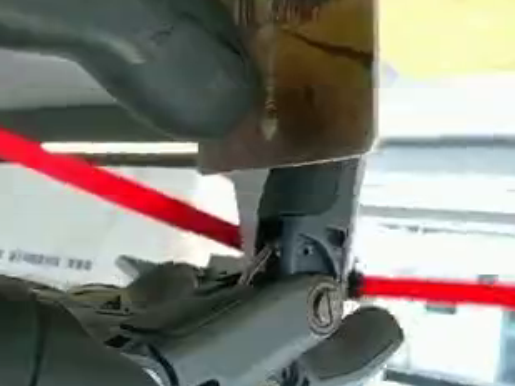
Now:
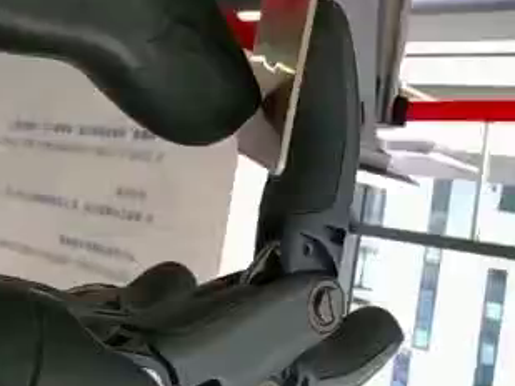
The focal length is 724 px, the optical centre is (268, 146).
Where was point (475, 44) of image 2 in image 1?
[414, 178]
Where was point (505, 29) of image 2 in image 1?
[442, 164]
